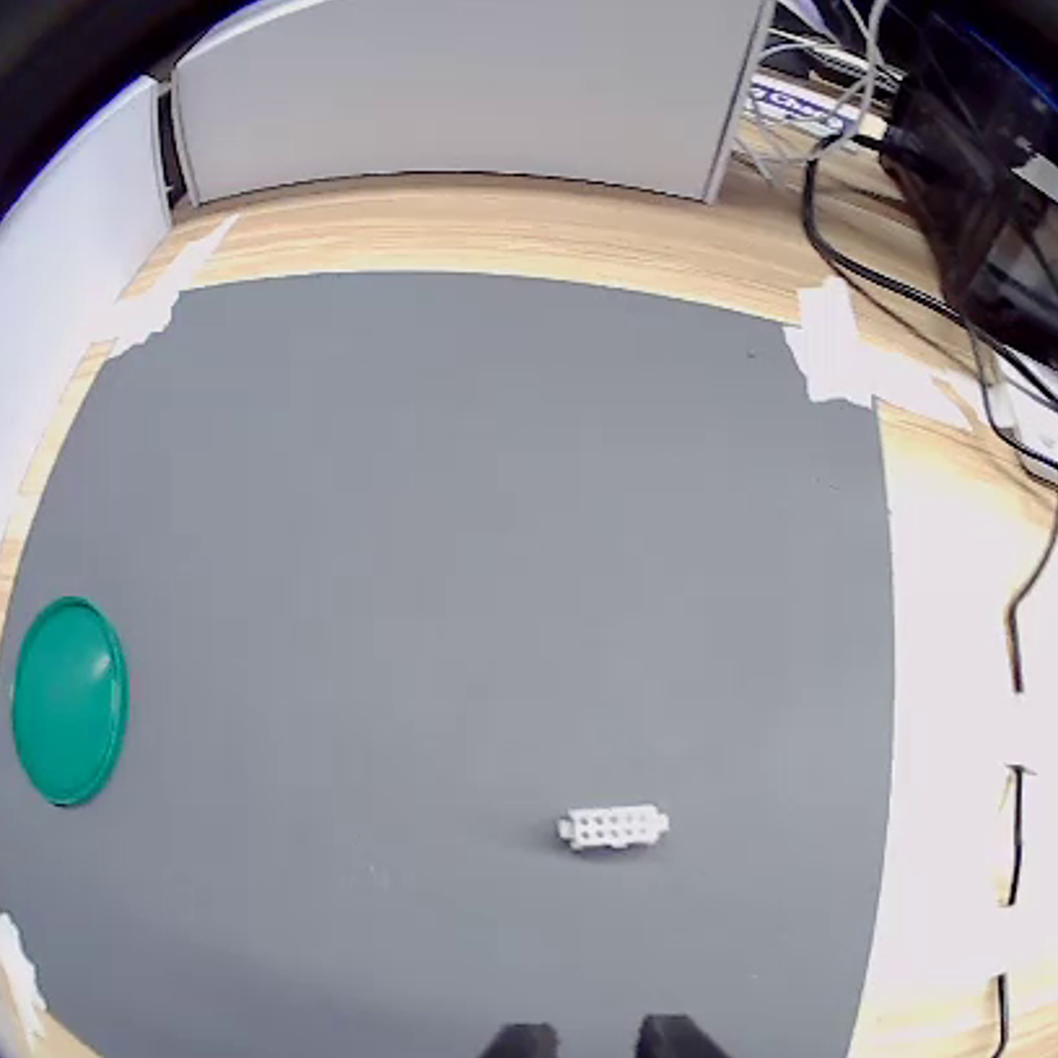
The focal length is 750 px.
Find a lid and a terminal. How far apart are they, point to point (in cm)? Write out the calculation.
Lid: at (71, 704), depth ≈ 21.3 cm
Terminal: at (613, 825), depth ≈ 20.3 cm
Offset across the image ≈ 21.7 cm
Depth offset = 21.3 − 20.3 = 1.0 cm
Straight-line distance = √(offset across the image² + depth offset²) = √(21.7² + 1.0²) = 21.7 cm
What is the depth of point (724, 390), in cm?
27.8
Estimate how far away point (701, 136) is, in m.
0.271
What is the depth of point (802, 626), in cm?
24.9
